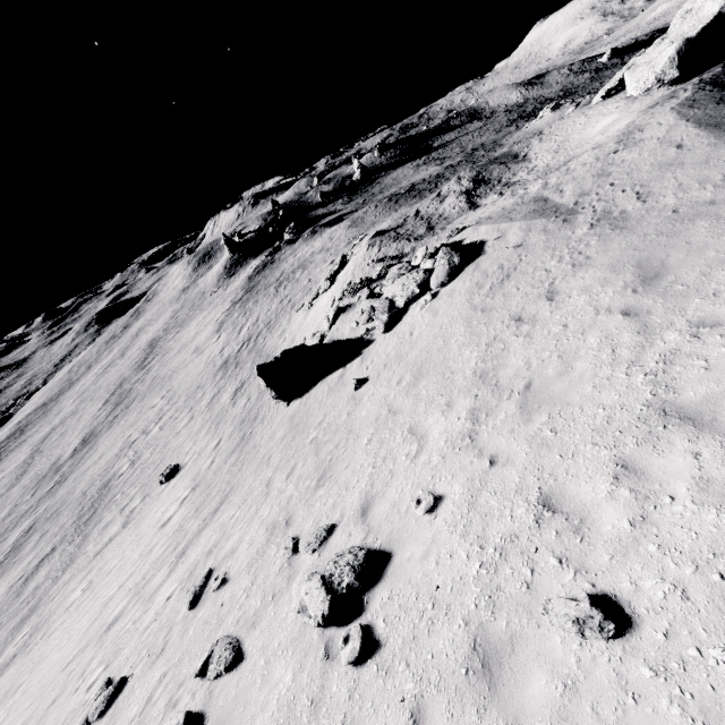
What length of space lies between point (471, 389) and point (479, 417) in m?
1.11

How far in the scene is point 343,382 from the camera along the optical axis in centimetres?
1470

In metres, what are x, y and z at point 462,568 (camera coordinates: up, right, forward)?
(-3.07, 1.50, 5.41)

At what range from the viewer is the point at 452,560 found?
5.63 metres

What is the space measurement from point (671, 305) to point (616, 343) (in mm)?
1270

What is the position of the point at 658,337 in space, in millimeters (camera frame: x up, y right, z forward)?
(462, 5366, 6566)

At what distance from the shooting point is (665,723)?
2.99 m

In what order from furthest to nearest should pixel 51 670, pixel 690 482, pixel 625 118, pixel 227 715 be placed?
pixel 625 118 → pixel 51 670 → pixel 227 715 → pixel 690 482

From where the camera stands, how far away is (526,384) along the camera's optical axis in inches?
303

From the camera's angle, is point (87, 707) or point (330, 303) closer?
point (87, 707)

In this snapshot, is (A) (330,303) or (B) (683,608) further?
(A) (330,303)

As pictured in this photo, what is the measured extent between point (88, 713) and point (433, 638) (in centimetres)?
995

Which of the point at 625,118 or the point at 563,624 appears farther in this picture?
the point at 625,118

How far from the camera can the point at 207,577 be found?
10.2 m

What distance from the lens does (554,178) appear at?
1574 cm

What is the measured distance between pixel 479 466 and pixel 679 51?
18.1 metres

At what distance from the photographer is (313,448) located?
12.3 m

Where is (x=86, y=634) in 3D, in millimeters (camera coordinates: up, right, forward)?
(-9829, -9952, 13078)

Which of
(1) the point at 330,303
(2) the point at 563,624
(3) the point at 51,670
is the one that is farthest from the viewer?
(1) the point at 330,303

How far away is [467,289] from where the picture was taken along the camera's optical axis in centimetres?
1252

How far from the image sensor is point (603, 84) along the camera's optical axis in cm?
6781

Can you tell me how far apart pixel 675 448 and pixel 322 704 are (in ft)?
19.8

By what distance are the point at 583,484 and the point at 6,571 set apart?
125 ft
